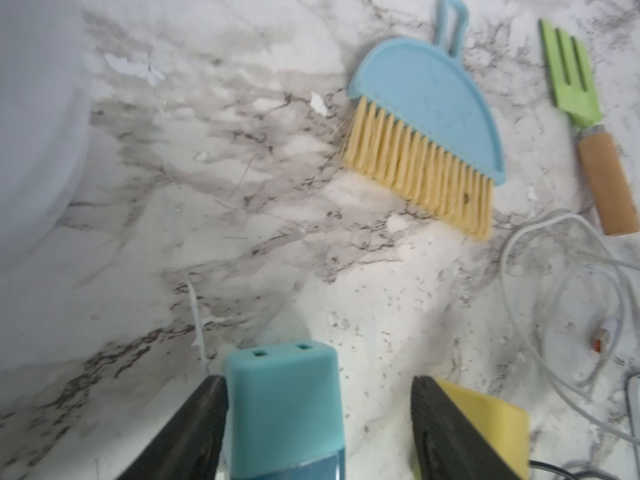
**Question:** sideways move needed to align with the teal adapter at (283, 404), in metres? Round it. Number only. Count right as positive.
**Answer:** -0.01

